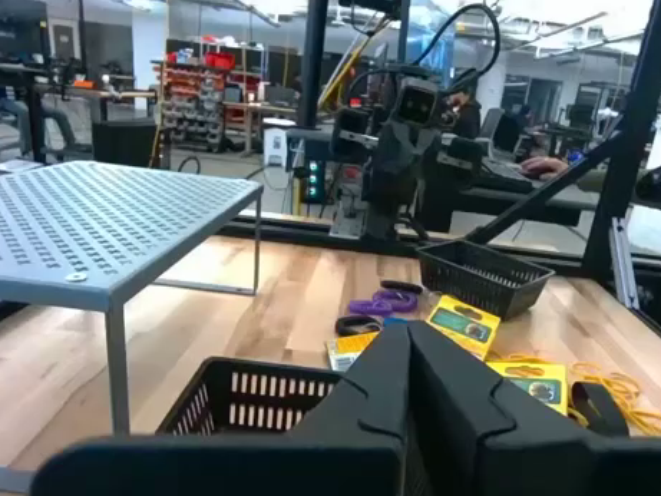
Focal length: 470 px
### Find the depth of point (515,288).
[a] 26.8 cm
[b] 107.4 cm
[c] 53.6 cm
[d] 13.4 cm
[c]

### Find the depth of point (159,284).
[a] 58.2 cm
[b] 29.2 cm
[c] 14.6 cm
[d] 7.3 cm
[a]

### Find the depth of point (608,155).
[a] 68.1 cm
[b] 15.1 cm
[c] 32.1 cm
[a]

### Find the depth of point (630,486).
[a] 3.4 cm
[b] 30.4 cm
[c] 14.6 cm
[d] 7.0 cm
[a]

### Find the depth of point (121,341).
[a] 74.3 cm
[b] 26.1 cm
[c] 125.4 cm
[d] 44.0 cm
[b]

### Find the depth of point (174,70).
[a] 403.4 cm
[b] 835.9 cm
[a]

